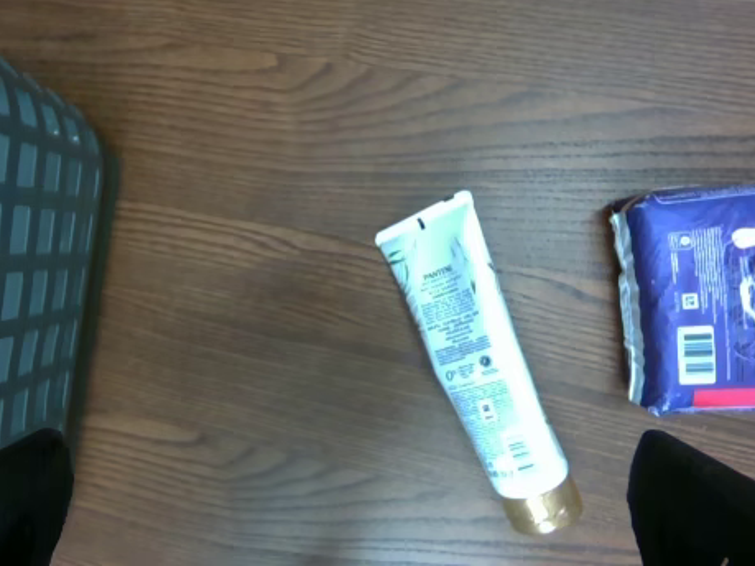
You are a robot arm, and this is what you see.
- Ignore everything else; how wide is the white tube? Use m. Roughly is fine. Answer in JSON.
- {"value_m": 0.05}
- Could you tell me how long the white tube is in the real world? Use m. Roughly is fine. Answer in JSON.
- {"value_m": 0.21}
